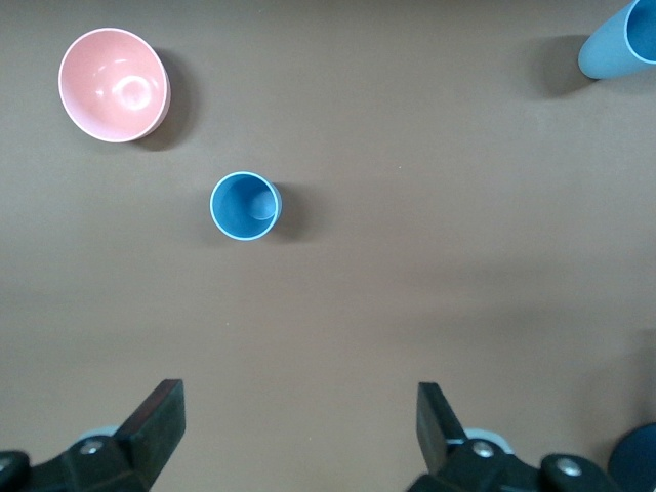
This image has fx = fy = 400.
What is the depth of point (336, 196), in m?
0.557
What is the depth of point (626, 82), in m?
0.528
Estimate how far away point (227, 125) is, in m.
0.545
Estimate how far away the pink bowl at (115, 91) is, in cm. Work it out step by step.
Real size ≈ 12.9 cm
Opposite edges: (63, 102), (163, 68)
Size in the image = √((163 - 63)² + (102 - 68)²) = 106 px
Depth = focal length · real size / size in the image = 400 · 12.9 / 106 = 48.7 cm
